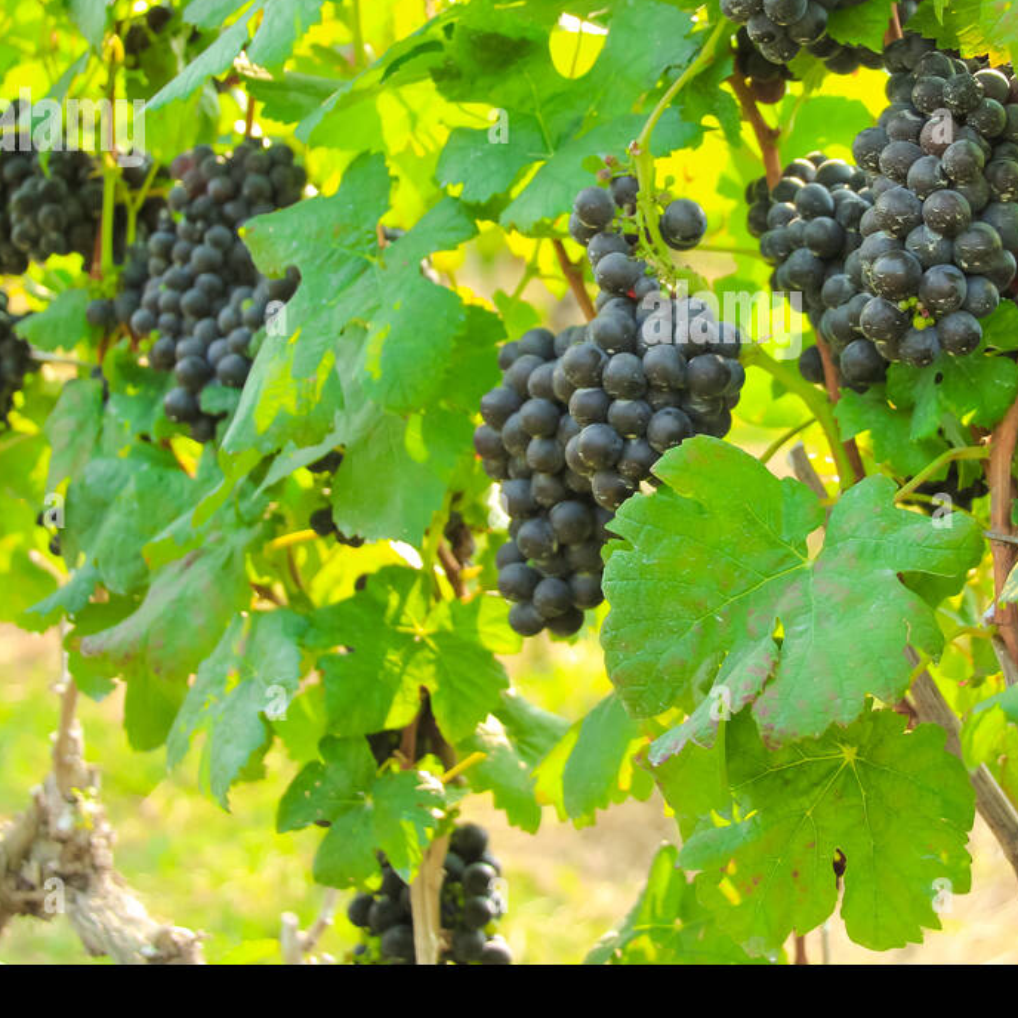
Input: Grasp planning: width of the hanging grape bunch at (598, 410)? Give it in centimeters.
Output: Approx. 8.9 cm.
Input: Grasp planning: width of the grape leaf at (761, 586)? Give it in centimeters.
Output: Approx. 12.7 cm.
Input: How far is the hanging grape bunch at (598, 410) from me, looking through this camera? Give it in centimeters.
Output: Approx. 88.3 cm.
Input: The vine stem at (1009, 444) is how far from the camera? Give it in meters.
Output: Approx. 0.871 m.
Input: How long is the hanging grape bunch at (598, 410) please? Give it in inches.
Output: Approx. 6.9 in.
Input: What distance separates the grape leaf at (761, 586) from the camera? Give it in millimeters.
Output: Approx. 837 mm.
